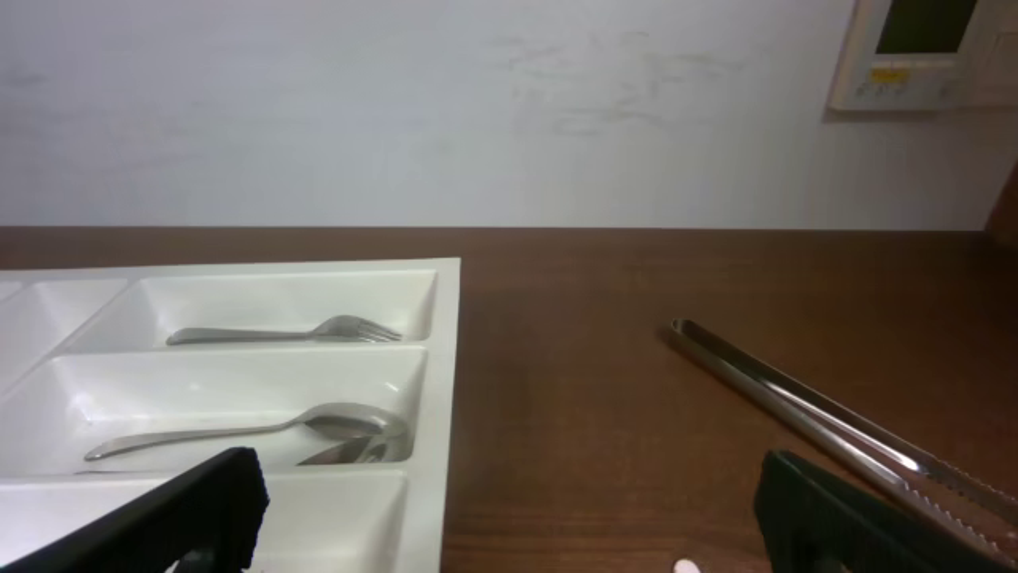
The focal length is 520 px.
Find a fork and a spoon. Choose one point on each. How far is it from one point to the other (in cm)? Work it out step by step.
Fork: at (344, 328), depth ≈ 42.4 cm
Spoon: at (344, 420), depth ≈ 33.0 cm
Offset in the image plane ≈ 5.9 cm
Depth offset = 42.4 - 33.0 = 9.4 cm
Straight-line distance = sqrt(offset in the image plane^2 + depth offset^2) = sqrt(5.9^2 + 9.4^2) = 11.1 cm
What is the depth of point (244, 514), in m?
0.088
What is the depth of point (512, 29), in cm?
52.6
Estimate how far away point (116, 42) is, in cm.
53.8
